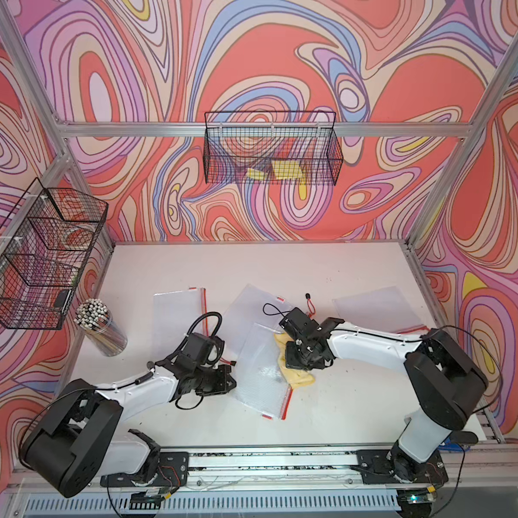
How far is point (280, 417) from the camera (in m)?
0.823
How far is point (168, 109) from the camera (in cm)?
89.5
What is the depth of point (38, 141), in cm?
85.6
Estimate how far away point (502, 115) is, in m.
0.834
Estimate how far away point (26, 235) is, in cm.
75.6
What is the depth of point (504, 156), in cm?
82.2
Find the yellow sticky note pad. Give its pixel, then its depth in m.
(283, 168), 0.915 m
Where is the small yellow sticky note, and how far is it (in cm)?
(257, 174), 83.9 cm
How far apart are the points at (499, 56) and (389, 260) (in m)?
0.645
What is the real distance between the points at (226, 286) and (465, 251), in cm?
75.8
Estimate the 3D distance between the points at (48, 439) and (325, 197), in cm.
101.5
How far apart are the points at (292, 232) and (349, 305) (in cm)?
37.1
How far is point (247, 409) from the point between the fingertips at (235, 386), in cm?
6.8
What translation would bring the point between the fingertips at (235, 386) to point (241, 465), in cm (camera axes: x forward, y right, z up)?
-10.3, 1.8, -15.5
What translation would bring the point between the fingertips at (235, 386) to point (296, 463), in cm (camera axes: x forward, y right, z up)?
-9.9, 15.1, -15.1
